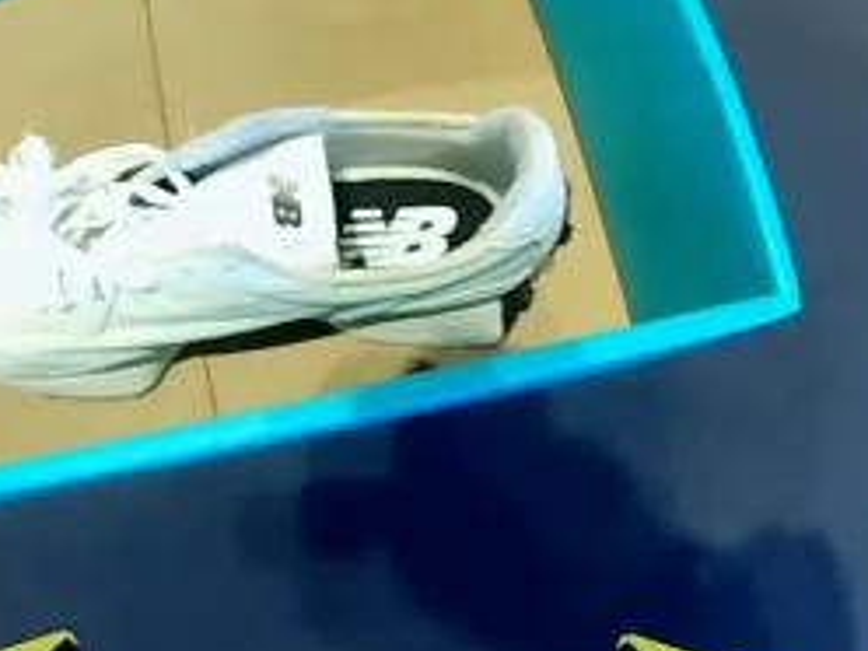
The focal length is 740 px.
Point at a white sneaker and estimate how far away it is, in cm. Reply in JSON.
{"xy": [390, 229], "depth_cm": 31.1}
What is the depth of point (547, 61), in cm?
36.2
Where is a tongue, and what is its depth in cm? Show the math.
Location: (267, 204)
Edges: (179, 211), (329, 200)
Span in pixels = sqrt((329 - 179)**2 + (211 - 200)**2) = 150 px
Real span ~ 5.4 cm
Distance from the camera = focal length * real span / span in pixels = 740 * 5.4 / 150 = 26.6 cm
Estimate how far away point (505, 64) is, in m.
0.361
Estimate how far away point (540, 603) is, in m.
0.343
